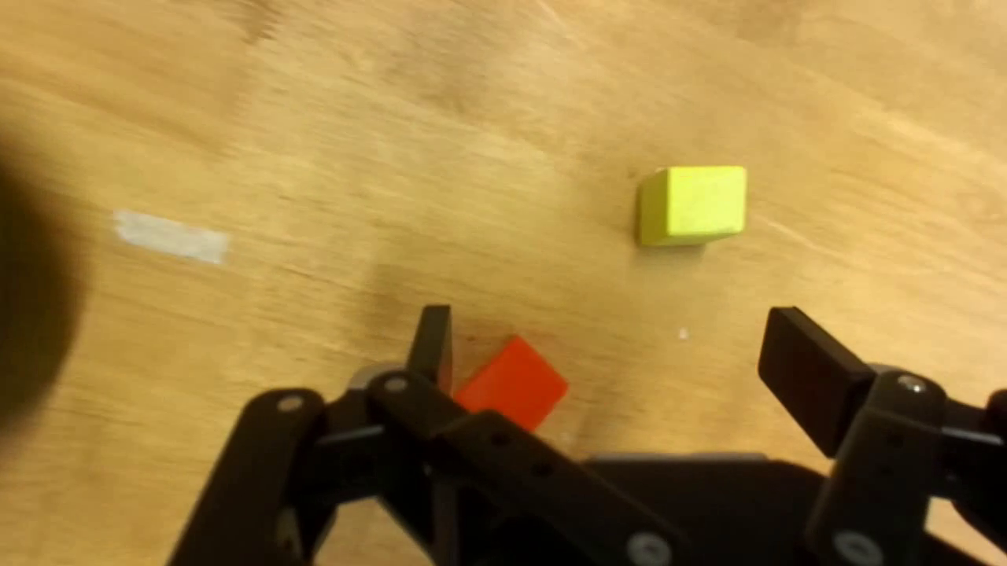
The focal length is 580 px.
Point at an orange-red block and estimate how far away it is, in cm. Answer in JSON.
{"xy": [521, 384], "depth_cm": 24.3}
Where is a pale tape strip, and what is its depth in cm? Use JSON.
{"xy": [170, 237], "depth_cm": 22.6}
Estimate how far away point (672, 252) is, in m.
0.265
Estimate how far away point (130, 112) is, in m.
0.220
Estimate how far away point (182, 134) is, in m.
0.223
